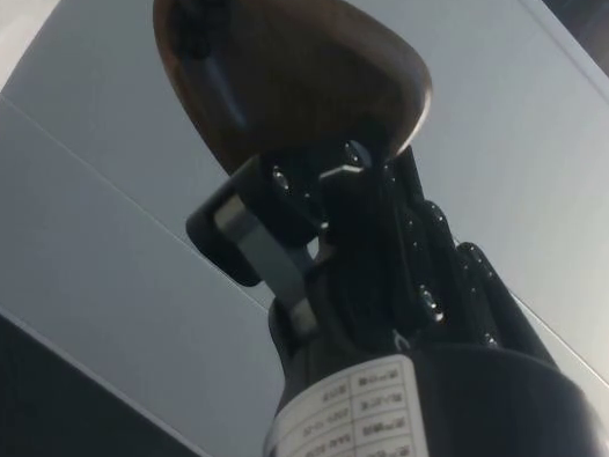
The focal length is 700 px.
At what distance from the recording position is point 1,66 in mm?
674

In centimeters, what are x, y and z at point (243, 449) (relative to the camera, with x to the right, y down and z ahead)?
(-14.3, 52.1, 164.6)

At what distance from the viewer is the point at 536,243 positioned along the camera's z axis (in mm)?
1374

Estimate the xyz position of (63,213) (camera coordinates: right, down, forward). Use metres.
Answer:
(-0.472, -0.029, 1.371)

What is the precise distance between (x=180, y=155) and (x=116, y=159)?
0.399 feet

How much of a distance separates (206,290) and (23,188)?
16.01 inches

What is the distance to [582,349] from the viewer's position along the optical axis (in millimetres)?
1495

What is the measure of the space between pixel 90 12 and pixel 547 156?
83.4 cm

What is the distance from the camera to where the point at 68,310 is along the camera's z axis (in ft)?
4.828

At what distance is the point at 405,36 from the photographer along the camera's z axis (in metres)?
1.200

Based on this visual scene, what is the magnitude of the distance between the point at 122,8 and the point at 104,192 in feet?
1.144

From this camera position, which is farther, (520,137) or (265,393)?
(265,393)

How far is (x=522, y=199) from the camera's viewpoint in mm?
1331

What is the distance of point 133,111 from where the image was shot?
4.169 feet

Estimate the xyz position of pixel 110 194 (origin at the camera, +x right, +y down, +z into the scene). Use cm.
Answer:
(-37.3, -6.5, 135.0)

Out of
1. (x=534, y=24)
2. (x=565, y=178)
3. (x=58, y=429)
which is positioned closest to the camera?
(x=534, y=24)

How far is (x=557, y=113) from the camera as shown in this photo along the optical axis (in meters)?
1.248

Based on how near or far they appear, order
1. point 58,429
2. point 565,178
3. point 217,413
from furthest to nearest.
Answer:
point 217,413 → point 58,429 → point 565,178

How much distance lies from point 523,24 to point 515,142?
0.674 ft

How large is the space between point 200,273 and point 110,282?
19.0 cm

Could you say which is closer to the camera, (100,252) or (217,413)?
(100,252)

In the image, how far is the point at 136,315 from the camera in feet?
4.842

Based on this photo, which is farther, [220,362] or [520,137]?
[220,362]
